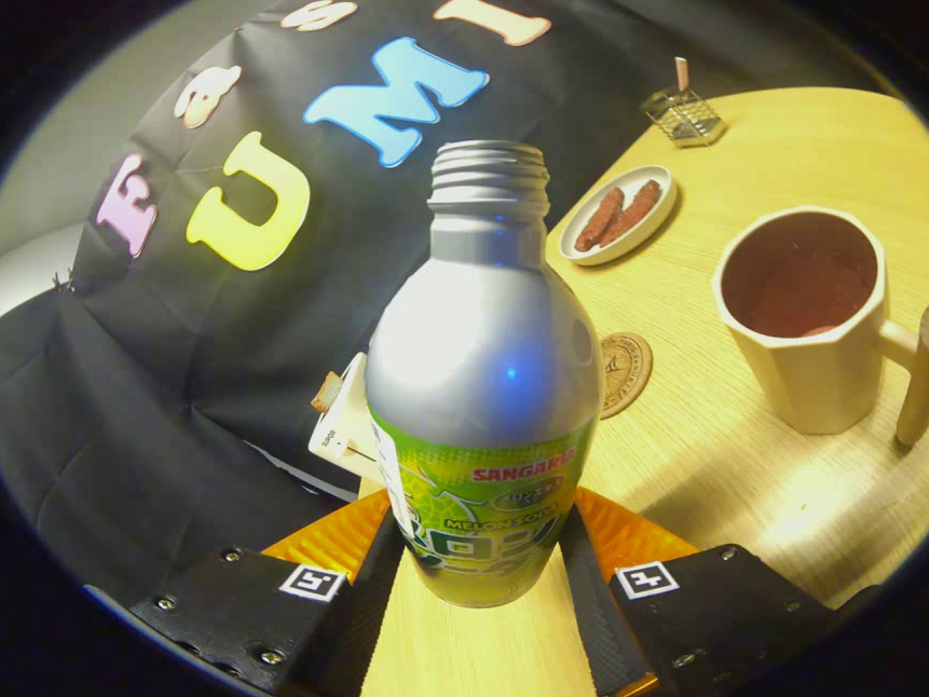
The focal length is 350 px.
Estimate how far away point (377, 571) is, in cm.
8.4
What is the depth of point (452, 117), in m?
0.581
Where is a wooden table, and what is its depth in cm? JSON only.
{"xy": [753, 465], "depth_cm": 16.2}
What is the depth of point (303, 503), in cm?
72.5
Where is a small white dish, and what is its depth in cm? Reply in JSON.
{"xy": [618, 217], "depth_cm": 45.1}
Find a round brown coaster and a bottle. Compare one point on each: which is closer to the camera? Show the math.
Round brown coaster: at (626, 370), depth ≈ 29.9 cm
Bottle: at (483, 379), depth ≈ 7.2 cm
Comparison: 7.2 < 29.9
Closer: bottle
